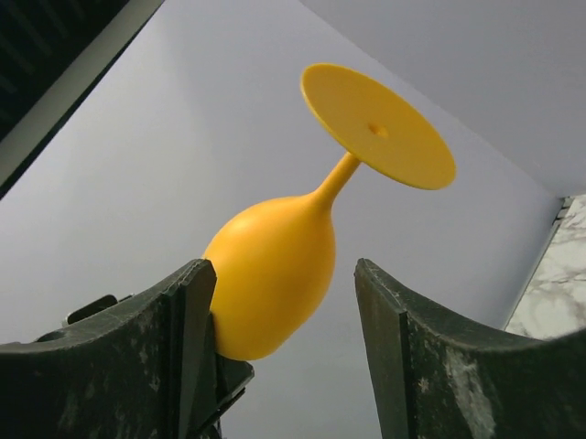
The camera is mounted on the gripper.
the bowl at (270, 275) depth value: 18.8 centimeters.
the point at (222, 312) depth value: 20.2 centimeters.
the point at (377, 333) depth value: 10.9 centimeters.
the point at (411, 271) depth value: 73.8 centimeters.
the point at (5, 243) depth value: 60.0 centimeters.
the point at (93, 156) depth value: 63.4 centimeters.
